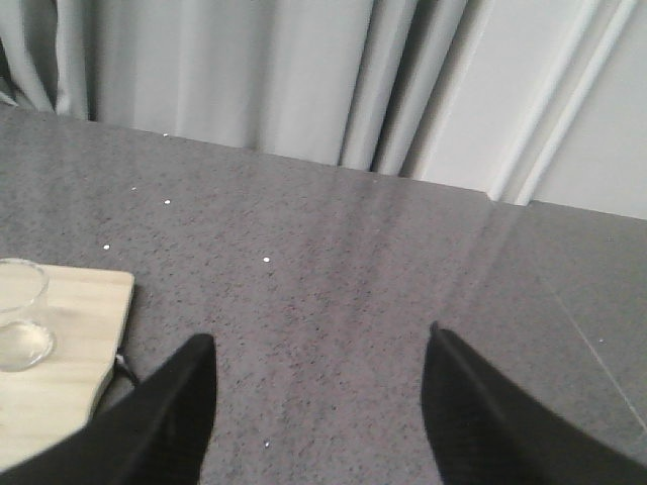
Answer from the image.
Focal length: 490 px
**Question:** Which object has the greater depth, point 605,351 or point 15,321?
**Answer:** point 605,351

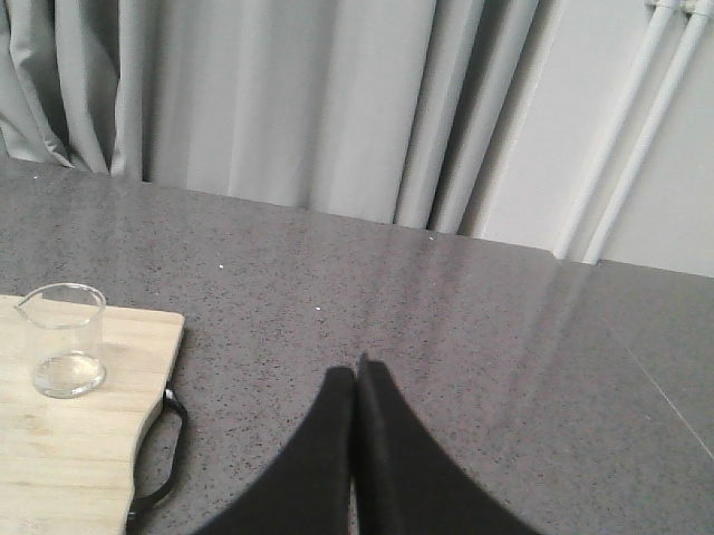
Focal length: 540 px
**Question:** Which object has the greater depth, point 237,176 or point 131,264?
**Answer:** point 237,176

